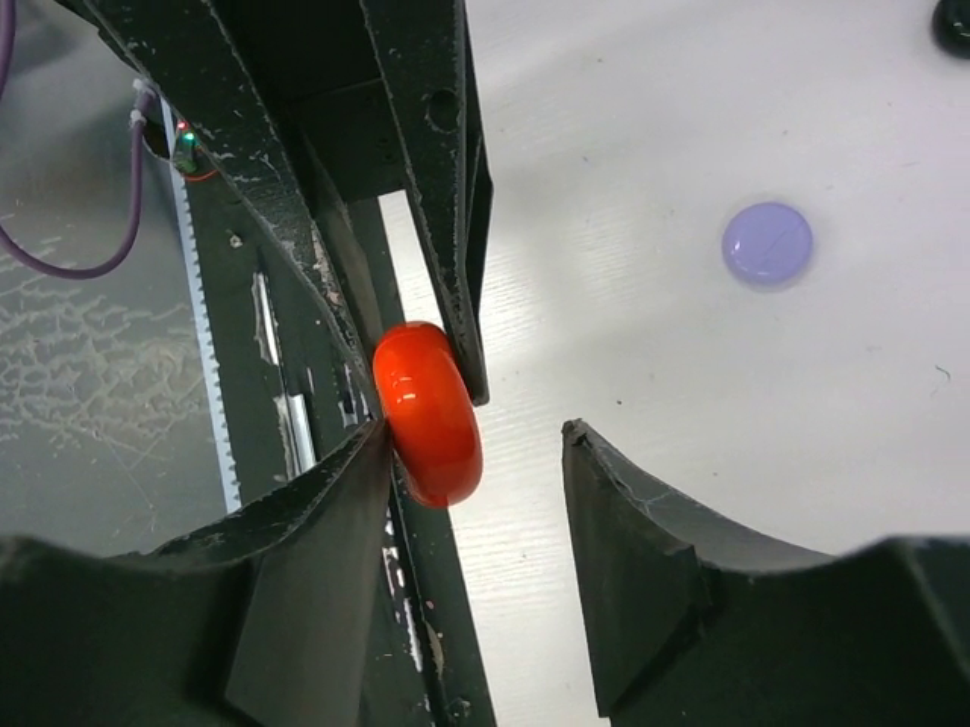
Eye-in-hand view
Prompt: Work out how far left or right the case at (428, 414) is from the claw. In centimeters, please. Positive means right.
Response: -1.2

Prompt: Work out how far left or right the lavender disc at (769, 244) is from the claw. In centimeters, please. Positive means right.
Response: 16.8

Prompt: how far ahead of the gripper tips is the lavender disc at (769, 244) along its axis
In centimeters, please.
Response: 18.8

